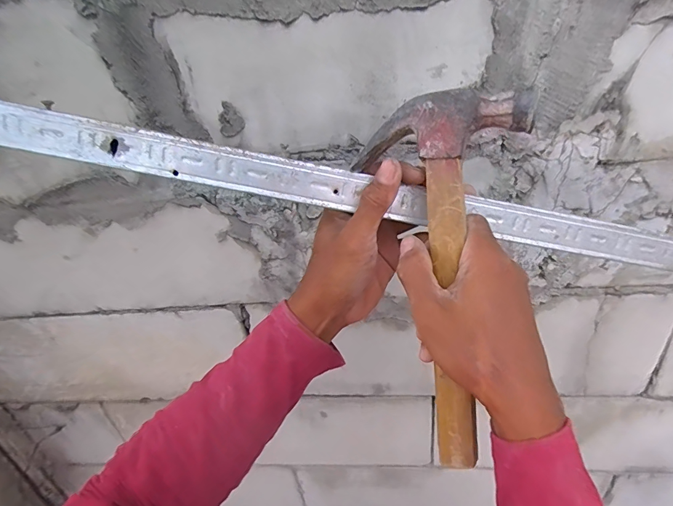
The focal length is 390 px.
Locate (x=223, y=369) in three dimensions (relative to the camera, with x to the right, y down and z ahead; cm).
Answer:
(-9.7, 10.0, 33.3)

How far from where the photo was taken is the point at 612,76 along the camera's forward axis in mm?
380

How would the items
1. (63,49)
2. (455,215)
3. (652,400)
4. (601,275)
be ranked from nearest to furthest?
(455,215) < (63,49) < (601,275) < (652,400)

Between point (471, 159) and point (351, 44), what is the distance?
0.559 feet

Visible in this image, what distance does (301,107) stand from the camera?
16.40 inches

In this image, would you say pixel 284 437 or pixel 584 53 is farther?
pixel 284 437

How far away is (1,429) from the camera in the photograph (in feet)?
2.479

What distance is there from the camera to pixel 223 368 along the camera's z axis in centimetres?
33.4

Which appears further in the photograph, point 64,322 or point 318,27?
point 64,322

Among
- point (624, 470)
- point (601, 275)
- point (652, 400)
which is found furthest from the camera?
point (624, 470)

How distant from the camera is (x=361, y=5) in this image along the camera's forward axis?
370 millimetres

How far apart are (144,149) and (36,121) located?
69 millimetres

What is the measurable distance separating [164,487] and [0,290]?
0.487m

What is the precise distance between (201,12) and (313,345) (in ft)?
1.088

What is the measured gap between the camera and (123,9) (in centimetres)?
38.9

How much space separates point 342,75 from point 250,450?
1.185 feet

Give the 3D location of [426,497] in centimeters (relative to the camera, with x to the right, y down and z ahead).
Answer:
(18.4, 50.1, 78.4)

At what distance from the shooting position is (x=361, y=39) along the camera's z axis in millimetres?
382

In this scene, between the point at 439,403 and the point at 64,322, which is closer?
the point at 439,403

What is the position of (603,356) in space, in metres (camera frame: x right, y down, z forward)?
(0.388, 0.151, 0.561)

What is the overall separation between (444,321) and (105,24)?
1.378ft

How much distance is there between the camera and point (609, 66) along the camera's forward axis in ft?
1.236

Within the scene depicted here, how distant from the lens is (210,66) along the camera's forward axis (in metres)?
0.406
